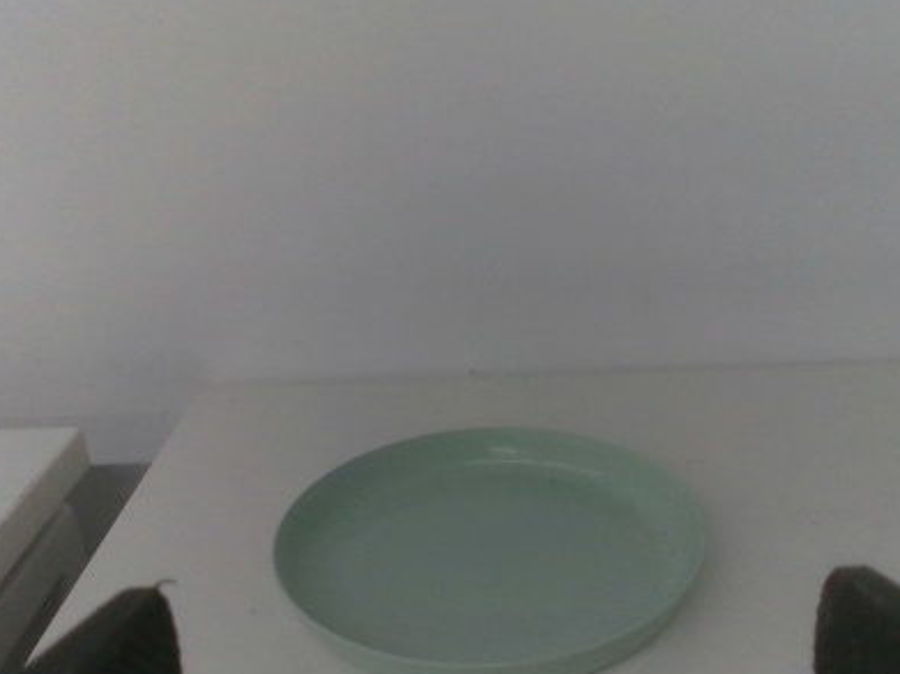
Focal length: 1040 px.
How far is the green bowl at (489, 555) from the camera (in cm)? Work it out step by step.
True size ≈ 17.9 cm
Edge pixels: (275, 561), (700, 561)
Apparent size = 700 − 275 = 425 px
Depth = focal length × true size / apparent size = 1040 × 17.9 / 425 = 43.8 cm
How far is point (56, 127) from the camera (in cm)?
58.6
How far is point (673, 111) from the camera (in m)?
0.569
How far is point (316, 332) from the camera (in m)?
0.637
